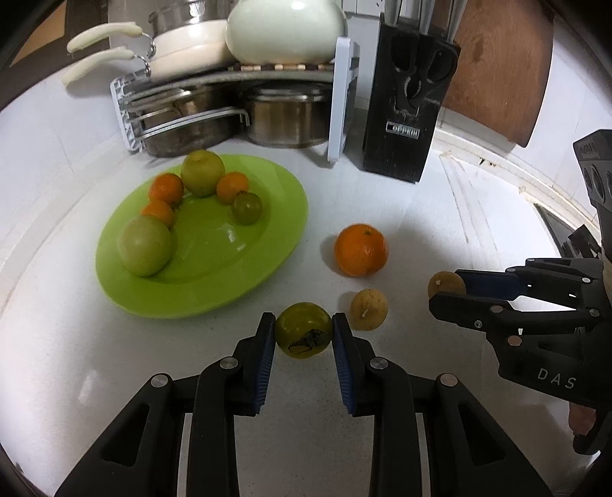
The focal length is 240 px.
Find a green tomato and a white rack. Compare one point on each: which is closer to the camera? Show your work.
Green tomato: at (303, 329), depth ~ 10.5 cm
White rack: at (340, 99), depth ~ 20.6 cm
Comparison: 10.5 < 20.6
Closer: green tomato
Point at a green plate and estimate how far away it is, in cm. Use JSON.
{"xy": [214, 282], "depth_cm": 16.1}
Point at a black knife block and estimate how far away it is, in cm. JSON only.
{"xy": [406, 114], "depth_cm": 22.2}
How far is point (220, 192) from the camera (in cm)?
21.3
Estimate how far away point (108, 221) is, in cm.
19.3
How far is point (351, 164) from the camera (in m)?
0.301
